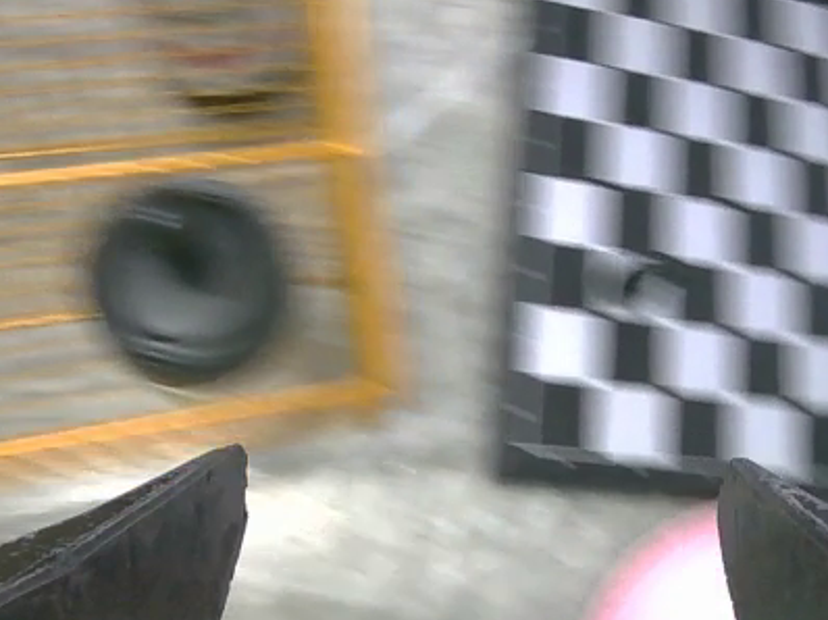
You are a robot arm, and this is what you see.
(1) whats the distance to the basket at pixel x=100, y=182 from the gripper fingers
Answer in centimetres. Answer in JSON.
Solution: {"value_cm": 32.9}
(2) Euclidean distance, fingertips → the chessboard at pixel x=787, y=317? Answer in centimetres. Answer in JSON.
Solution: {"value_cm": 32.0}
